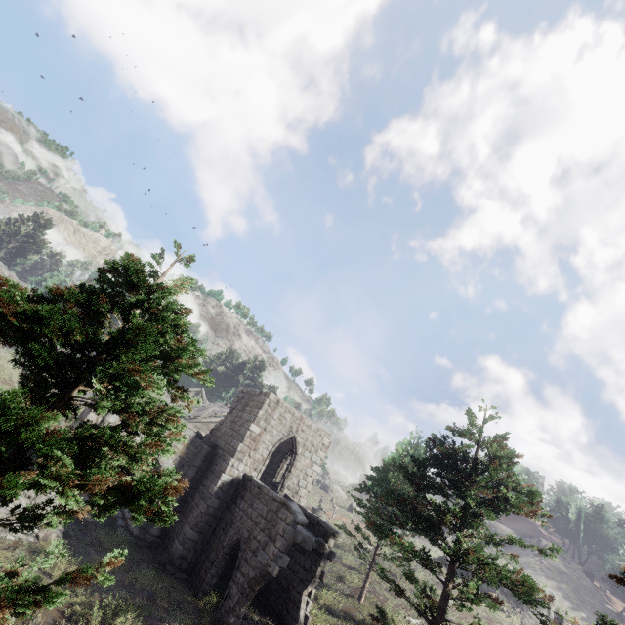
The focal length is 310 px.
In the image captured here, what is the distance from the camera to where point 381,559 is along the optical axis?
30.2 m

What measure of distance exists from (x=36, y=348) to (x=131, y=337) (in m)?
1.48

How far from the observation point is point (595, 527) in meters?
55.6

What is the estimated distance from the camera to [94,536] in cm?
1541

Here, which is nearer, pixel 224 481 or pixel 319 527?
pixel 319 527

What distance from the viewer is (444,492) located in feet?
42.9

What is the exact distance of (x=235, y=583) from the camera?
1302cm

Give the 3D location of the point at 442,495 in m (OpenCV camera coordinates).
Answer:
(5.30, 7.44, 12.70)

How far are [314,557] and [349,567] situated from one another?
12663mm

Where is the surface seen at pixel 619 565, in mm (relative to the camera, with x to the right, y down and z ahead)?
(43090, 35555, 43844)

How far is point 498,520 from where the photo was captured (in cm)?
6994

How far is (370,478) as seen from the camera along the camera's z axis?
21.8m

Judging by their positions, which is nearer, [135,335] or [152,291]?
[135,335]

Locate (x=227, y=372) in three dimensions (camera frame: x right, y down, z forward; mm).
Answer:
(-14954, 10510, 54688)

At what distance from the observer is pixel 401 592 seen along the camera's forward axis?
11.4 m

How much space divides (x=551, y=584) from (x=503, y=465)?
5337 cm

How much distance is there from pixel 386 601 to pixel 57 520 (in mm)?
22005

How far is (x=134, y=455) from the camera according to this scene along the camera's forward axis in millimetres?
5125

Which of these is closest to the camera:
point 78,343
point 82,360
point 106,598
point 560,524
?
point 78,343

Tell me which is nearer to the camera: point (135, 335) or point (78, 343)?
point (135, 335)

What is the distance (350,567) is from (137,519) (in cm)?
2588

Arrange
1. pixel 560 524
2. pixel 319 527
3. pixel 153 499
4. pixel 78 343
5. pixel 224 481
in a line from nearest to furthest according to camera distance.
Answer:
pixel 153 499 → pixel 78 343 → pixel 319 527 → pixel 224 481 → pixel 560 524

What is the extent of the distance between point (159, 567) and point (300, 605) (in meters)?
7.03
